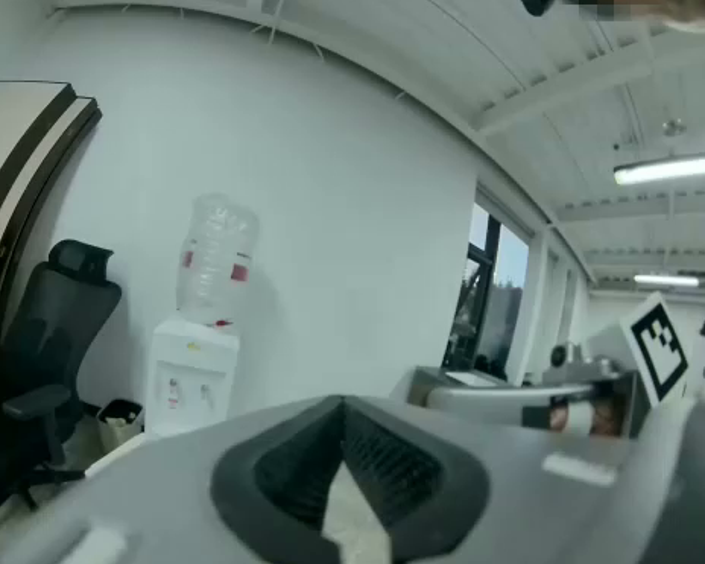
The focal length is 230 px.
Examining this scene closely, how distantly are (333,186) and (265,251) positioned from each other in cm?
53.5

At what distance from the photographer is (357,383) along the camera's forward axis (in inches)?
54.58

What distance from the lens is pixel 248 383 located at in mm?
1092

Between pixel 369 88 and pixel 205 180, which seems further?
pixel 369 88

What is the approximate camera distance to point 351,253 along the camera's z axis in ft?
4.320

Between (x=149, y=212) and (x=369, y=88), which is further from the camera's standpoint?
(x=369, y=88)

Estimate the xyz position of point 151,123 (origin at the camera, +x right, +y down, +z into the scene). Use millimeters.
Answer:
(-1009, -833, 781)

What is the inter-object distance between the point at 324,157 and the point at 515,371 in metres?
3.256

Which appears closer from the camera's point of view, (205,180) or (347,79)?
(205,180)

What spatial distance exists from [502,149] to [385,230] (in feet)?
4.627

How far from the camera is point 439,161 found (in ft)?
5.248

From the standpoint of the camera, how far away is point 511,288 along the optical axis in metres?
2.626

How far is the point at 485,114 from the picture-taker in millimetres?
1482

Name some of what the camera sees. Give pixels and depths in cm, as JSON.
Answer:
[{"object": "dispenser", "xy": [192, 377], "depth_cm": 60.7}]

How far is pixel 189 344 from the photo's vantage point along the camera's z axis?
59.6 centimetres

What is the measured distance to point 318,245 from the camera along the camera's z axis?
4.027ft

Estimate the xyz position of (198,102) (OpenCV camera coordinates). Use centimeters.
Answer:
(-79.5, -97.3, 87.9)

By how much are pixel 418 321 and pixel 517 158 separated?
1775 millimetres
